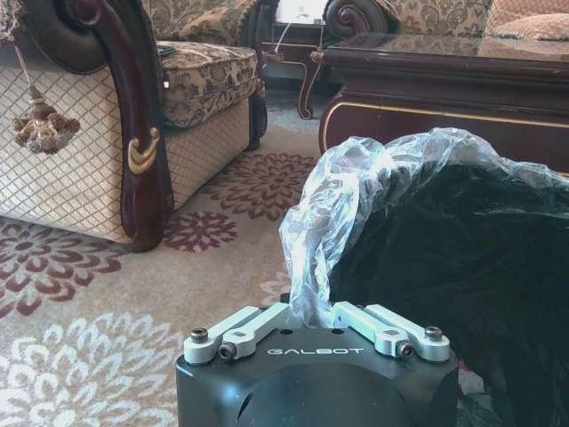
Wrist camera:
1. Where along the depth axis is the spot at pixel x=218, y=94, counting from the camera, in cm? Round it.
102 centimetres
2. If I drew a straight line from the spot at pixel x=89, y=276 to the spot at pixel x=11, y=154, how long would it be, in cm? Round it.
34 centimetres
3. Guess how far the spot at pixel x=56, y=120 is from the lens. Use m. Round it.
0.59 metres
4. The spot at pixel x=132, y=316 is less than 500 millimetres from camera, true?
nope
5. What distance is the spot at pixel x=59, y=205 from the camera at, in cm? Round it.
84 centimetres
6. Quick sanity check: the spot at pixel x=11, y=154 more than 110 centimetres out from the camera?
nope
